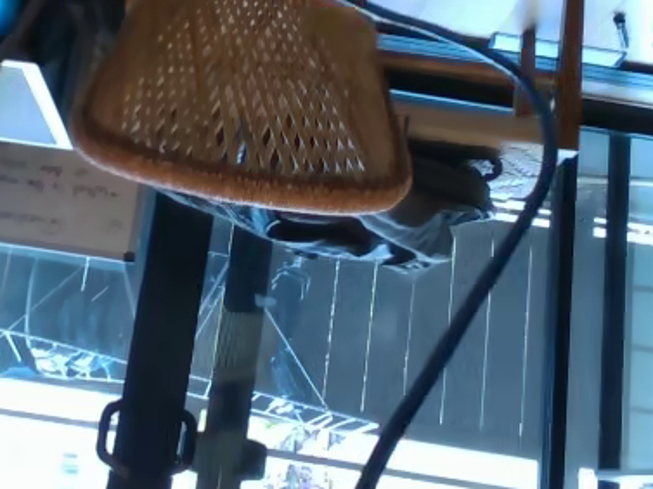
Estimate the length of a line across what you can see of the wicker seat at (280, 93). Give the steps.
Physical span ≈ 43.5 cm
Endpoints: (103, 55), (397, 119)
Span in the image = √((397 - 103)² + (119 - 55)²) = 301 px
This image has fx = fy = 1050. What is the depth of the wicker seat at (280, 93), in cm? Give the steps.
Distance from the camera = focal length · physical span / span in the image = 1050 · 43.5 / 301 = 151.7 cm
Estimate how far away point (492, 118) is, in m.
1.912
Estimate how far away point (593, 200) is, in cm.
263.9
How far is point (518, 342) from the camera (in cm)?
309.2
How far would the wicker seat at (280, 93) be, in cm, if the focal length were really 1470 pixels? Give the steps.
Distance from the camera = focal length · physical span / span in the image = 1470 · 43.5 / 301 = 212.4 cm
